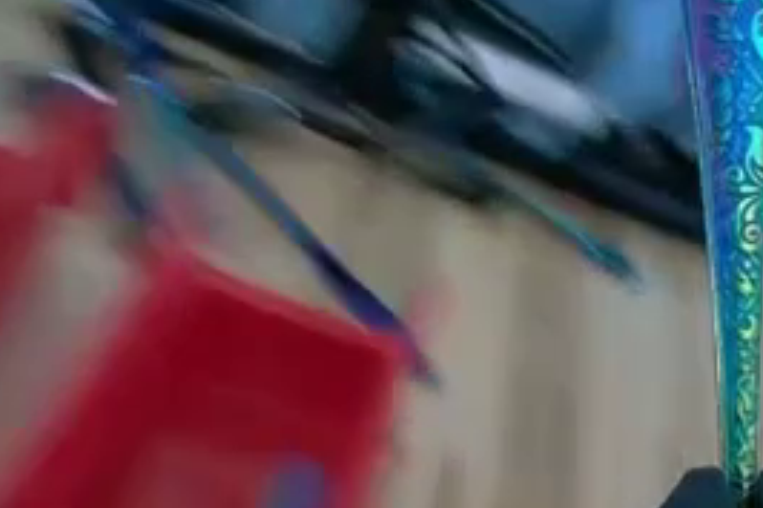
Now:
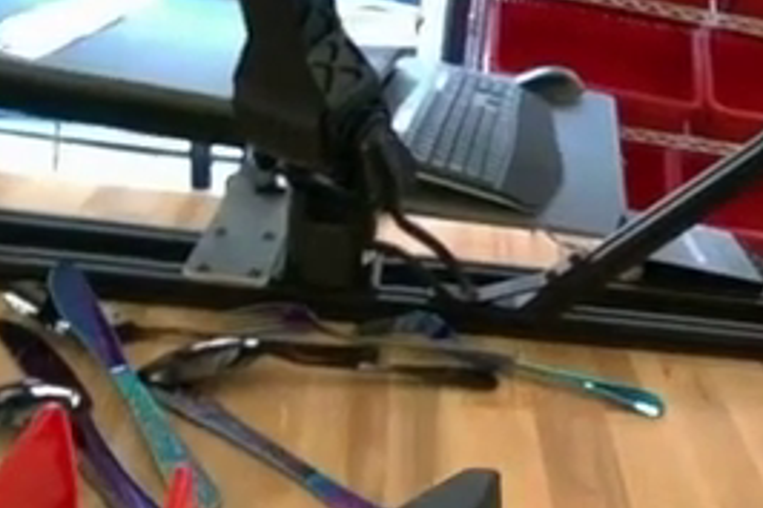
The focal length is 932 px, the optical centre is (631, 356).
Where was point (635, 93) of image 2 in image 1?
out of view
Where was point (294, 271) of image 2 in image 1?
[335, 46]
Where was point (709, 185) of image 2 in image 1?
hidden
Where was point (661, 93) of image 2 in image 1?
hidden
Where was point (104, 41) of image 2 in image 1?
out of view
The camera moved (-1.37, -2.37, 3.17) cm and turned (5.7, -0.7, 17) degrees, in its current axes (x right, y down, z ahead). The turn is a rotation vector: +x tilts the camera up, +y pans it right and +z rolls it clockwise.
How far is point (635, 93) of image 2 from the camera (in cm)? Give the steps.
Same point in image 1: out of view, so can't triangulate
Depth ≈ 240.8 cm
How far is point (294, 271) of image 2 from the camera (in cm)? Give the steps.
Same point in image 1: (335, 46)
Lens distortion: small
Without the rotation = (335, 46) rotated by (-5.7, 0.7, -17) degrees = (292, 240)
Shift in y = 240 - 271 = -31 px
Pixels from centre = 240 - 356 = -116 px
Depth = (focal length * move down - pixels from centre * move ahead) / shift = (932 * (-2.37) - (-116) * 3.17) / (-31) = (-2208.84 - (-367.72)) / (-31) = -1841.12 / (-31) = 59.4 cm
